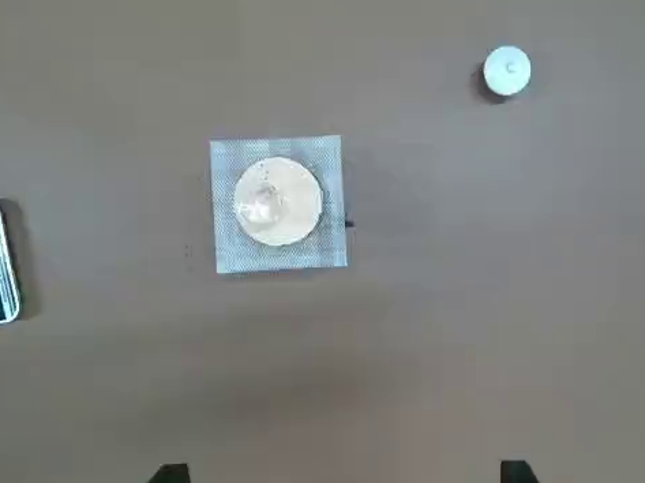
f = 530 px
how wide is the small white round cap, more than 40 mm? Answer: yes
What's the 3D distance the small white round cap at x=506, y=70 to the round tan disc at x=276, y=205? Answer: 295 mm
